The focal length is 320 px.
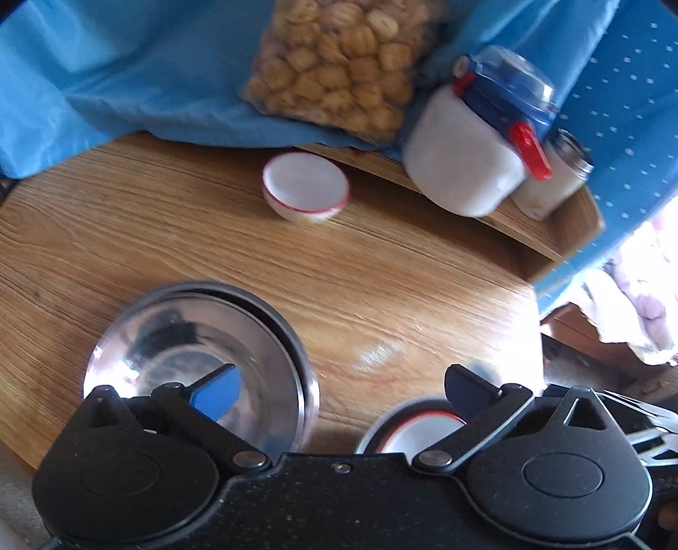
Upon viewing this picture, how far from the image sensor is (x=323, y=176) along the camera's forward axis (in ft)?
0.995

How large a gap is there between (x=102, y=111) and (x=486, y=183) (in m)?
0.426

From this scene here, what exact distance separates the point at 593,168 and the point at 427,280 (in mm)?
281

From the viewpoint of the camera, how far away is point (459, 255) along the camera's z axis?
1.151ft

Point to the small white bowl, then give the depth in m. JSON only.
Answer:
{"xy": [305, 186], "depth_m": 0.297}

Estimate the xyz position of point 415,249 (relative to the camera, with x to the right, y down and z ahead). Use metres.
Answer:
(0.078, -0.045, 0.334)

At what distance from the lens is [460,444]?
0.064m

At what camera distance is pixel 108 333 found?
0.567ft

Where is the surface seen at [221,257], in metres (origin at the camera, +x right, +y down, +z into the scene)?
(-0.106, -0.029, 0.263)

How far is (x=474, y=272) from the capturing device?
345mm

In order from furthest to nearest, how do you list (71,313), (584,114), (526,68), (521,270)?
(521,270)
(584,114)
(71,313)
(526,68)

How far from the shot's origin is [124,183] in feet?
0.870

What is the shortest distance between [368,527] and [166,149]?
39.3cm

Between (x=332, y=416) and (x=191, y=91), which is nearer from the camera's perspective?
(x=332, y=416)

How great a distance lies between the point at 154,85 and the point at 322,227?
26.2 cm

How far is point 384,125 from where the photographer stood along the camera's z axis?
0.860 feet

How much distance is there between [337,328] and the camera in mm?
264

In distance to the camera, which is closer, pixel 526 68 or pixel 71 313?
pixel 526 68
